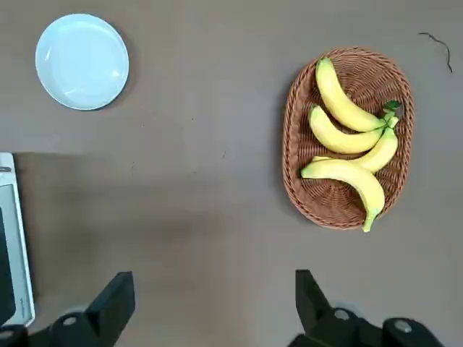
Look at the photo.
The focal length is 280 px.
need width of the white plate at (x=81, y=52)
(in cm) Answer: roughly 18.1 cm
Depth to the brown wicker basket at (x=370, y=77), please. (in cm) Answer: Its depth is about 55.1 cm.
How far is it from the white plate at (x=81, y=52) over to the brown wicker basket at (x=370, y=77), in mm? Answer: Approximately 583 mm.
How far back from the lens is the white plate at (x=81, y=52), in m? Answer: 0.564 m.
